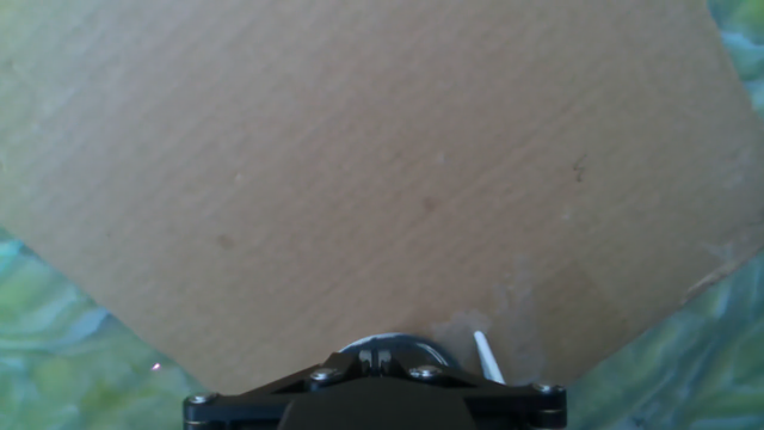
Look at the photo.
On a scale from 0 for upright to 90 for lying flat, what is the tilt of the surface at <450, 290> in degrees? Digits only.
89
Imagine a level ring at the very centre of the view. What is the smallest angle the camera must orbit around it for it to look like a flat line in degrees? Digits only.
67
